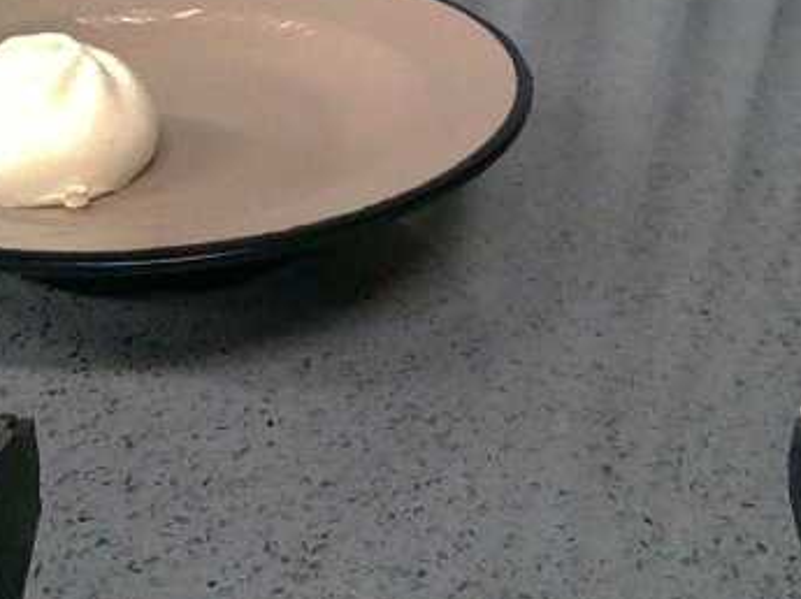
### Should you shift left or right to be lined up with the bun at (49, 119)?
left

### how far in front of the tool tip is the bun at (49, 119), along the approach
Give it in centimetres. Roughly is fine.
about 14 cm

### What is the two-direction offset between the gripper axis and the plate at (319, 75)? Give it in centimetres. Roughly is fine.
left by 1 cm / down by 4 cm

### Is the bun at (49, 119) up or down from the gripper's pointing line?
down

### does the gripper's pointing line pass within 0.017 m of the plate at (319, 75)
nope

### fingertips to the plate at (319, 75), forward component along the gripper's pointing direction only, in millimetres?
about 227 mm

